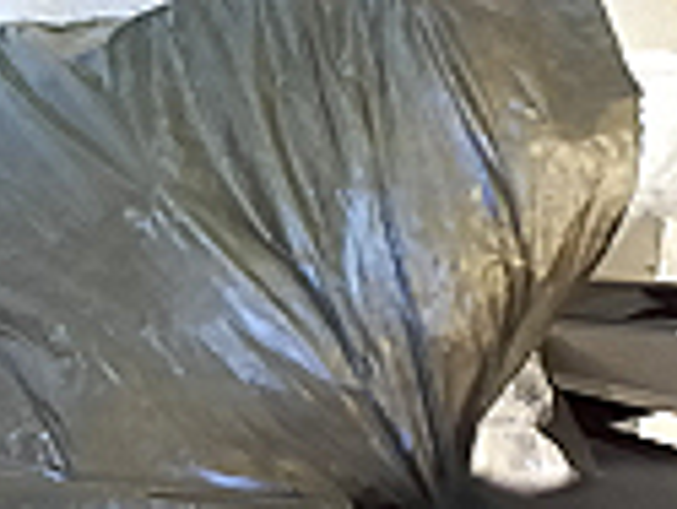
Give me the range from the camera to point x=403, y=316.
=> Approximately 12.2 cm.
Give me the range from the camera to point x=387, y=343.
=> Approximately 12.2 cm.
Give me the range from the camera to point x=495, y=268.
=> Approximately 12.8 cm.
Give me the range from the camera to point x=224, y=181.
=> Approximately 13.2 cm.
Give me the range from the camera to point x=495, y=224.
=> Approximately 12.9 cm.
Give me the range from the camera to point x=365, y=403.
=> Approximately 12.0 cm.
